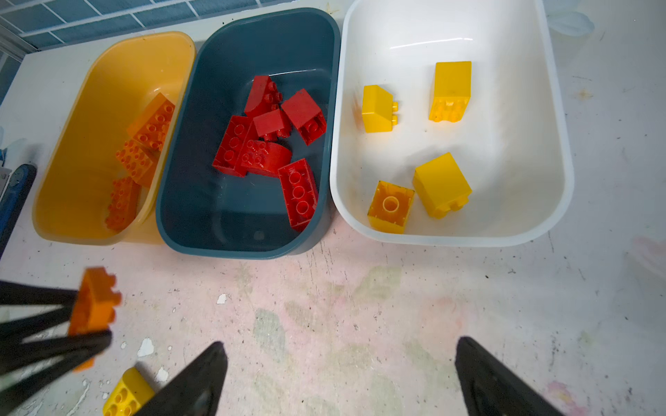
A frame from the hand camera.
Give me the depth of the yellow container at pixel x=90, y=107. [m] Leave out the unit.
0.300
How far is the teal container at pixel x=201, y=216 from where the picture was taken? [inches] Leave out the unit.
10.2
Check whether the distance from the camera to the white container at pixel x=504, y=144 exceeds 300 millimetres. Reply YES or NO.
NO.
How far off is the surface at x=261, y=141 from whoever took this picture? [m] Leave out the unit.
0.267
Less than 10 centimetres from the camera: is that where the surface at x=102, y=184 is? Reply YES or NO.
NO.
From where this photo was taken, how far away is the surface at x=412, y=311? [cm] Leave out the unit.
21.2
